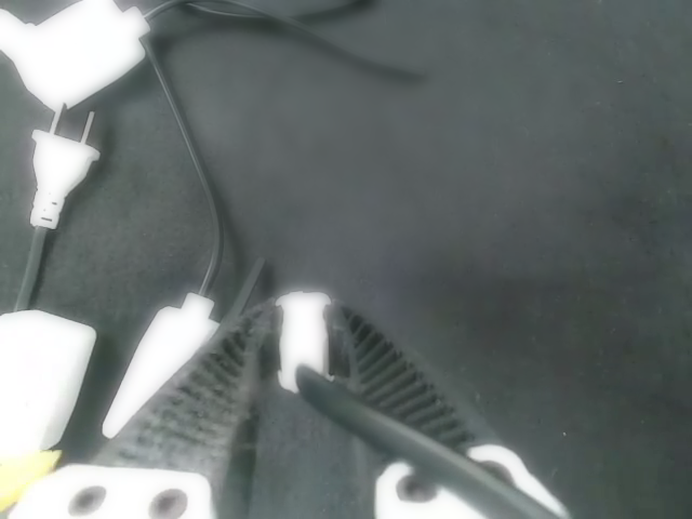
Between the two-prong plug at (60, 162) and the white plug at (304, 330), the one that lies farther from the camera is the two-prong plug.
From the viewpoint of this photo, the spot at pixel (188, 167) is 8 inches away.
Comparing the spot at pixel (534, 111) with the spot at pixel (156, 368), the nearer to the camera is the spot at pixel (156, 368).
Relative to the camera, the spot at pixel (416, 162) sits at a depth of 8 inches.
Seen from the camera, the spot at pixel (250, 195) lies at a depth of 8 inches.
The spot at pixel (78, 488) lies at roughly 3 inches from the camera.
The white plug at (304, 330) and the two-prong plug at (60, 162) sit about 6 inches from each other.
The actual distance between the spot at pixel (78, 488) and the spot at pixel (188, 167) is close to 6 inches.
